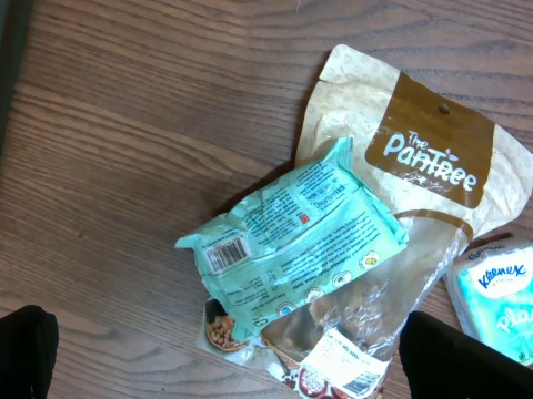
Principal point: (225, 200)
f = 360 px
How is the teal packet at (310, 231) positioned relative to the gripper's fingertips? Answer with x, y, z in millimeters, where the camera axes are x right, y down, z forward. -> [52, -16, 119]
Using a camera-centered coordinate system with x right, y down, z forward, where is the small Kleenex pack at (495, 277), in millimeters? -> [168, 48, 221]
